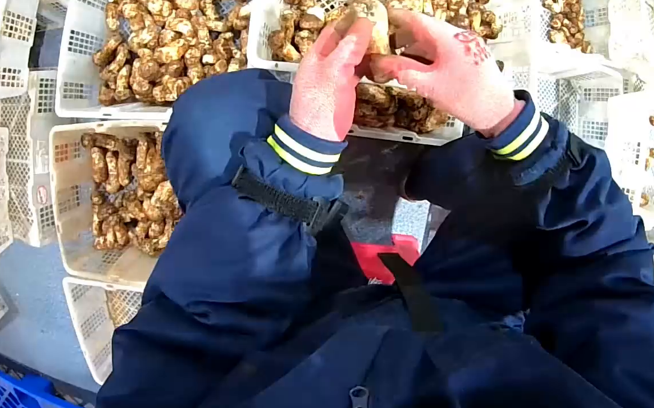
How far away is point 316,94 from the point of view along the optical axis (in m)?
0.284

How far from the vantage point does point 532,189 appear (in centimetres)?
28.3

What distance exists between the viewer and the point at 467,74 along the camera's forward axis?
262 millimetres

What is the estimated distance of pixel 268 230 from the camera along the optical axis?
0.275m

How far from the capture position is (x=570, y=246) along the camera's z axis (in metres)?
0.280

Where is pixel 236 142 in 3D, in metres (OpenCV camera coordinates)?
(-0.087, -0.059, 0.326)

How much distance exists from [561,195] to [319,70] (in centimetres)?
25.1

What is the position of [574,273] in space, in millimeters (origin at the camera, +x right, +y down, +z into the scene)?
(247, 75, 285)

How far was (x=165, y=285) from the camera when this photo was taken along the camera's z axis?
11.26 inches

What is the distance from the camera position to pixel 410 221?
34.03 inches

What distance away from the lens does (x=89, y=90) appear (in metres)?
0.688

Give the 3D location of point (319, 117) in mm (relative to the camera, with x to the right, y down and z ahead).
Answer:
(-7, -72, 288)

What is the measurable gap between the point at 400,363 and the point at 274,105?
0.888 ft

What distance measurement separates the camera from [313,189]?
29.7cm
